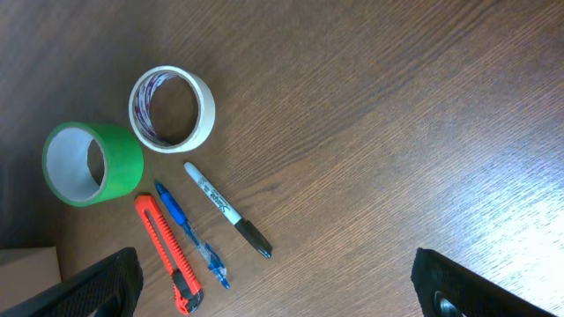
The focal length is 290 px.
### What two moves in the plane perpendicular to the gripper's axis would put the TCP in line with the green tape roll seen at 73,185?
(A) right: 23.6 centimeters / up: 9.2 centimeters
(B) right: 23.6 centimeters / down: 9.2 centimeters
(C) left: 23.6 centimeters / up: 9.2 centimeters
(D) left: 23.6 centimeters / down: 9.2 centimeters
(D) left: 23.6 centimeters / down: 9.2 centimeters

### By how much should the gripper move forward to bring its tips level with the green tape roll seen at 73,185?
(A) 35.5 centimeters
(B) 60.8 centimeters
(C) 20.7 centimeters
(C) 20.7 centimeters

